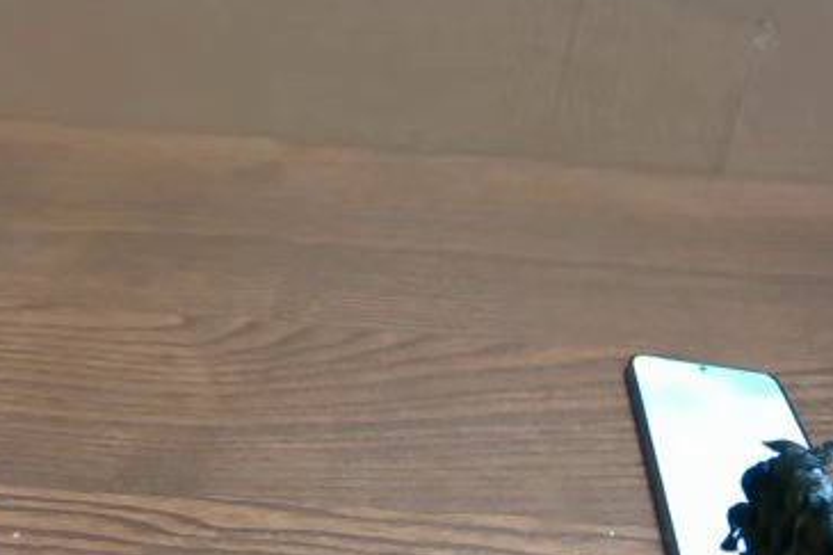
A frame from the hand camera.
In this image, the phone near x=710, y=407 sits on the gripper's right.
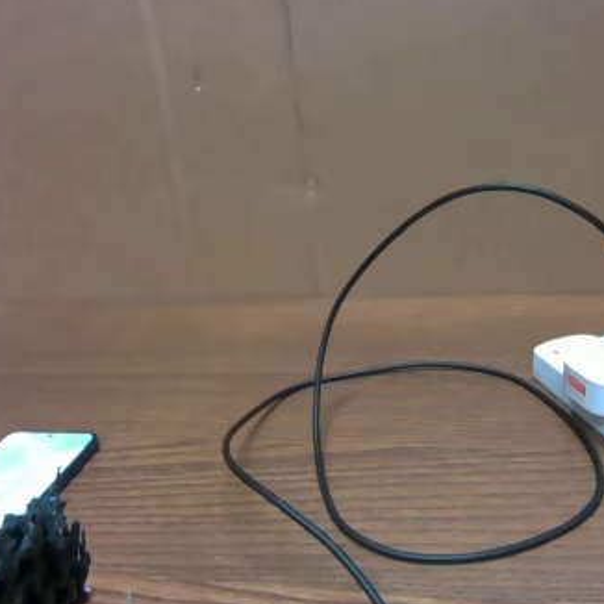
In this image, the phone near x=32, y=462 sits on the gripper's left.
